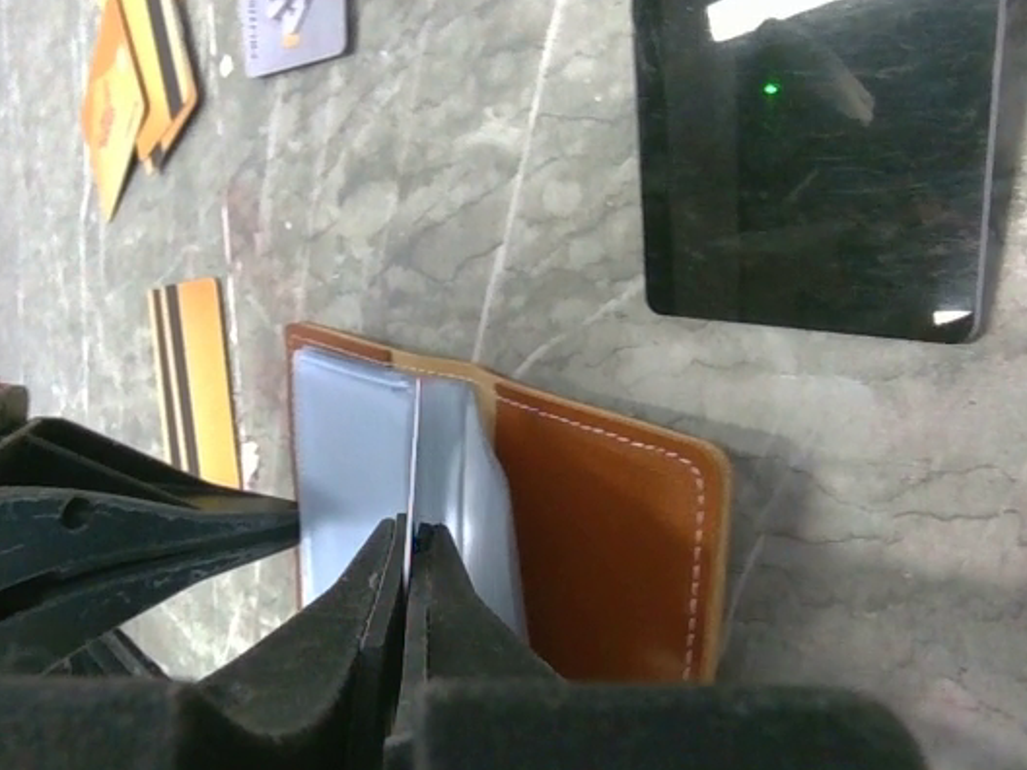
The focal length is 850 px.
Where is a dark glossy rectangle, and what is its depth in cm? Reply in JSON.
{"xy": [812, 111], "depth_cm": 11.7}
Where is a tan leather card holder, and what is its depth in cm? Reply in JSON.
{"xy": [617, 481], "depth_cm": 15.4}
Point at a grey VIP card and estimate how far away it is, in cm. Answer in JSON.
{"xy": [296, 28], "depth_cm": 21.9}
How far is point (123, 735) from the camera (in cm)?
3.2
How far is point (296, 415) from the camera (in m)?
0.234
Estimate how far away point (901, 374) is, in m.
0.117
